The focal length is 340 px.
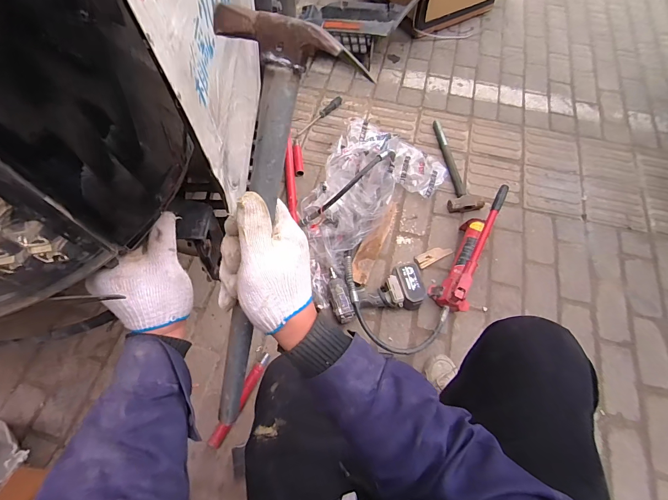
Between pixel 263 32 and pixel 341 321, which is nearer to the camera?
pixel 263 32

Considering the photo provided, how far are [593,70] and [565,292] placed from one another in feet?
3.777

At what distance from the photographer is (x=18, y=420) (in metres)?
0.860

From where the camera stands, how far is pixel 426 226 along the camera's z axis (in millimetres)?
1104

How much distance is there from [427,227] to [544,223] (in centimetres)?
38.0

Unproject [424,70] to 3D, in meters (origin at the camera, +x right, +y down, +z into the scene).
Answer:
(0.393, -0.780, 1.469)

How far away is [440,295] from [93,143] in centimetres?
86.1

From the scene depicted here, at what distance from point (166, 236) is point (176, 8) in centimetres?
21.2

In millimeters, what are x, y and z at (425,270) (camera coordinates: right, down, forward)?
(278, 63, 1035)

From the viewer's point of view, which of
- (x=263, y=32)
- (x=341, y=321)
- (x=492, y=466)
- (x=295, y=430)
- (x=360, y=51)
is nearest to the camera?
(x=263, y=32)

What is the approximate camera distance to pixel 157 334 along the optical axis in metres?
0.363

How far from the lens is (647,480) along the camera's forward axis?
792 millimetres

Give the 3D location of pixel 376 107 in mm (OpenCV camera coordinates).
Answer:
(170, -568, 1352)

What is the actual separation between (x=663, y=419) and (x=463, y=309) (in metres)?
0.546

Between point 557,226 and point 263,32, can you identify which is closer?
point 263,32

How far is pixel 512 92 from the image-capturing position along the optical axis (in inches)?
55.19

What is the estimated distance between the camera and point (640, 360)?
2.993ft

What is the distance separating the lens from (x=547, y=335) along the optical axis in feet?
1.419

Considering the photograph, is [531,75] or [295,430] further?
[531,75]

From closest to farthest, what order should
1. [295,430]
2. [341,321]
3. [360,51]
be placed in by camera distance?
[295,430]
[341,321]
[360,51]

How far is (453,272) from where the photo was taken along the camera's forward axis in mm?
970

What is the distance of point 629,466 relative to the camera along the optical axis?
80.6 centimetres

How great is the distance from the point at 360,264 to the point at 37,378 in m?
0.923
